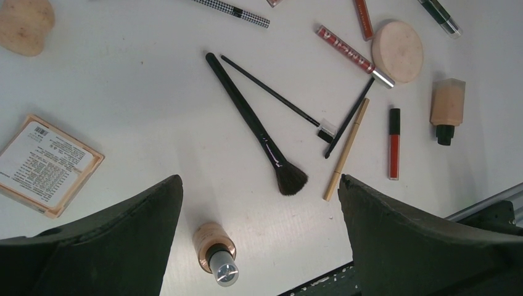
[request] Is it accurate to tell a viewer of this photo that the tan bottle seen at (449, 89) sits on the left side of the pencil seen at (364, 105)?
[reply] no
[request] Turning the photo upside down by flipping it top to bottom, on which side would the pencil seen at (364, 105) appear, right or left?
[reply] right
